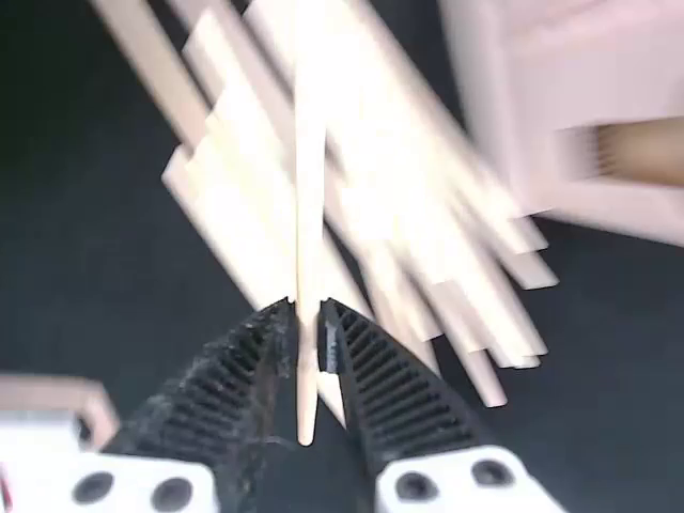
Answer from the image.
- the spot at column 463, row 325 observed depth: 10 inches
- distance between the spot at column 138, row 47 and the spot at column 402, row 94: 4 inches
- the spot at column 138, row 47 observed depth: 8 inches
